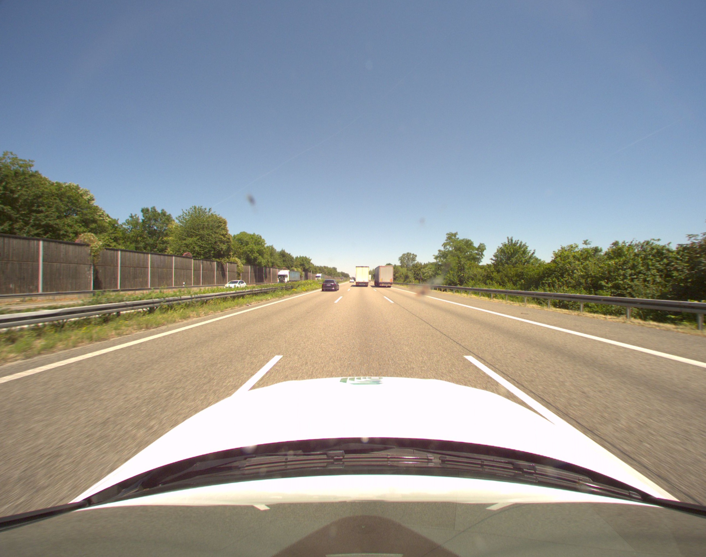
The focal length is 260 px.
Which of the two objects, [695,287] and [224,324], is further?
[695,287]

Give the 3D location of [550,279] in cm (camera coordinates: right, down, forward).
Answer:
(1350, 22, 1848)

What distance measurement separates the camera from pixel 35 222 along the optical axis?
79.2 feet

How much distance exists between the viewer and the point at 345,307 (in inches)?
568

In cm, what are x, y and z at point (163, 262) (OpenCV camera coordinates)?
(-2784, -203, 3771)

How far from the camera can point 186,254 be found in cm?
4302

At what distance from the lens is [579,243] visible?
65.5ft

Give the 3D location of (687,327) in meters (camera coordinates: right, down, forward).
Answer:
(9.91, 1.50, 7.94)

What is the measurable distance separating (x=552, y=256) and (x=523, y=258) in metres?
6.40

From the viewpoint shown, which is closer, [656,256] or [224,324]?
[224,324]

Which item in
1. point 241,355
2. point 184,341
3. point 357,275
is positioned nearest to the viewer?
point 241,355

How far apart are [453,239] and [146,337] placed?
4505 centimetres

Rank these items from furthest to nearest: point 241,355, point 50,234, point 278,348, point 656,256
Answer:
point 50,234 > point 656,256 > point 278,348 > point 241,355

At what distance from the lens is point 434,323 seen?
8893mm

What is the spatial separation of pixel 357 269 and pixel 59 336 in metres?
44.5

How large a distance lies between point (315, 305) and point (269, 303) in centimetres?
345

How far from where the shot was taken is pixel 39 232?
23979 mm

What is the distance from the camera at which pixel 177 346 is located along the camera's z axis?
6222mm

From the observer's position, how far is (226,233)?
57.2 m

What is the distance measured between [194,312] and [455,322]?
35.4ft

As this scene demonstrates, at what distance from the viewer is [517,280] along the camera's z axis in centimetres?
2355

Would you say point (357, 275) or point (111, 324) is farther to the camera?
point (357, 275)

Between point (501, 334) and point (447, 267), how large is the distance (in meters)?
31.8
